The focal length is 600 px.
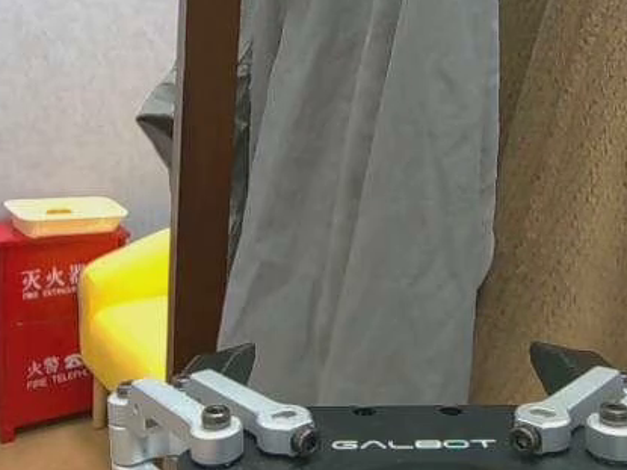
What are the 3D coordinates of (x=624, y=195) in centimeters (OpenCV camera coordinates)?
(12.4, -1.6, 22.7)

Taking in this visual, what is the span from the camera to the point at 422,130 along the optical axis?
205 millimetres

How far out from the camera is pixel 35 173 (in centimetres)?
149.7

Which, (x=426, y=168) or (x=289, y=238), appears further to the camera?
(x=289, y=238)

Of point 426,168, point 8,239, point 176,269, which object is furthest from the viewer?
point 8,239

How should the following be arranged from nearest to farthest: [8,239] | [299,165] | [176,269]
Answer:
[299,165] < [176,269] < [8,239]

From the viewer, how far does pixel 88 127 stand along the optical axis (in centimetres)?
153.0

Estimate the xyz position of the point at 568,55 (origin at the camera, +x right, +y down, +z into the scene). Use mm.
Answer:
(102, -72, 226)

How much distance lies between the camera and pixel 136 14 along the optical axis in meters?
1.511

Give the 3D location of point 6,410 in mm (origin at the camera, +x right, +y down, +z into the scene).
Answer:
(-716, 410, 1461)

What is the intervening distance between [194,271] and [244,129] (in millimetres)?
103

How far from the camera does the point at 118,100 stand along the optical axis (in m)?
1.546

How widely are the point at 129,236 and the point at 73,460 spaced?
537 millimetres

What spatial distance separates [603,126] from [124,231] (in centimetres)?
142.5

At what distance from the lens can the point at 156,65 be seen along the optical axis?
1563 millimetres

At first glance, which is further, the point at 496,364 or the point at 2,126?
the point at 2,126

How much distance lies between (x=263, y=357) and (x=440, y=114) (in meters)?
0.169

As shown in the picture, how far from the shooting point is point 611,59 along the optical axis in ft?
0.721

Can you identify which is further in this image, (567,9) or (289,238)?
(289,238)

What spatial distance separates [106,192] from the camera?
1.590 meters

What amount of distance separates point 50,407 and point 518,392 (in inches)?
59.56

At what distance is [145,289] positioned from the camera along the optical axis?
1505 millimetres

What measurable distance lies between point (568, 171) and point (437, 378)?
0.097 metres
